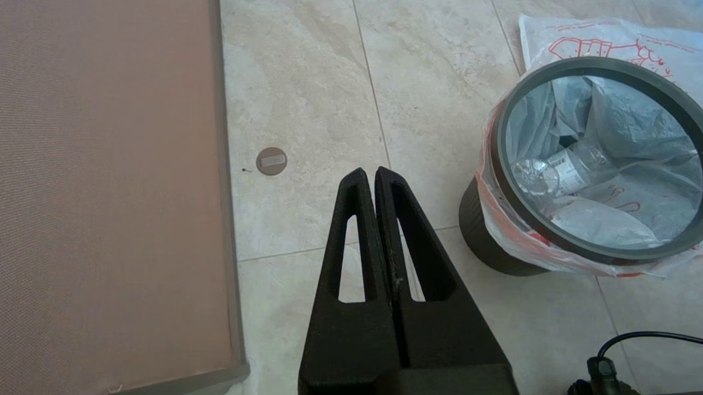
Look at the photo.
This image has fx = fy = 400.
Tell me how far into the scene the surface at <278, 264> sits, measured from the camera. (Unit: m) Round it.
0.65 m

The surface at <404, 29> to the surface at <634, 284>, how far? (Unit: m) Round it.
0.62 m

Depth to the surface at <468, 124>, please. (Unit: m) Round it.
0.75 m

Can you tell how far the surface at <634, 284> is from the camera? (Unit: m) Round it.
0.67 m

Check whether the surface at <233, 226> lies at a greater depth than the surface at <272, 23>. (Y/N)
N

Work out how far the surface at <284, 283> is from the surface at <278, 264>. (Unit: m) Round it.
0.03 m

Find the distance between the surface at <468, 124> and the surface at <272, 23>. (Unit: m) Round it.
0.45 m

Compute the depth of the surface at <284, 283> in camera coordinates. (Unit: m) Round it.
0.64 m

